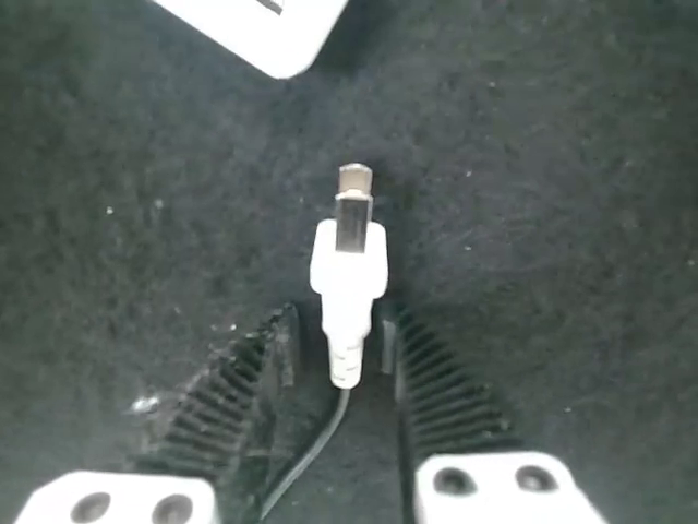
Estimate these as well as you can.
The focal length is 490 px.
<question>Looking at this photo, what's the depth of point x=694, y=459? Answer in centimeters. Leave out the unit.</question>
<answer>14.0</answer>
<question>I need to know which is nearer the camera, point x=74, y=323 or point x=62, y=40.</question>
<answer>point x=62, y=40</answer>
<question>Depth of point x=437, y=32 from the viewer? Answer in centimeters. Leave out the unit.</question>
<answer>9.2</answer>
